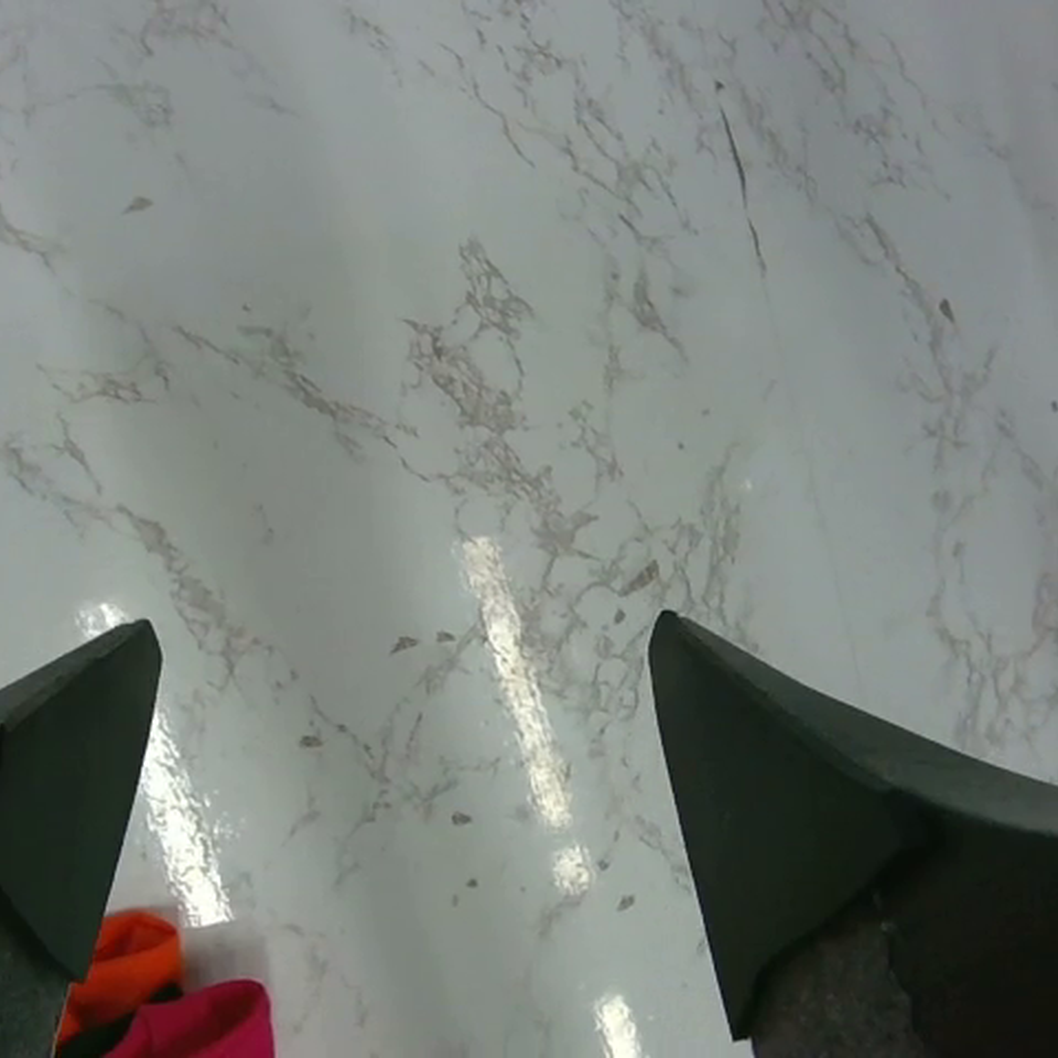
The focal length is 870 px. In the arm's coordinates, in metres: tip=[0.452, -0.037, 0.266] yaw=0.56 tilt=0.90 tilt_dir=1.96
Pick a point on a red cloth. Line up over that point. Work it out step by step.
Red cloth: pixel (223, 1019)
Where the gripper would land: (289, 576)
Error right in the image ≈ -0.030 m
Error up in the image ≈ -0.187 m
Image right, in the arm's axes = (cos(yaw), sin(yaw)) = (cos(0.56), sin(0.56)) = (0.847, 0.531)
Image up, in the arm's axes = (-sin(yaw), cos(yaw)) = (-0.531, 0.847)
Move = error right × image right + error up × image up = -0.030 × (0.847, 0.531) + (-0.187) × (-0.531, 0.847) = (0.074, -0.174) m
New position = tip + move = (0.452, -0.037) + (0.074, -0.174) = (0.526, -0.211) m
Distance to move = √(0.074² + (-0.174)²) = 0.189 m
Already lined up (within 0.02 m)? 0.189 ≥ 0.02, so no
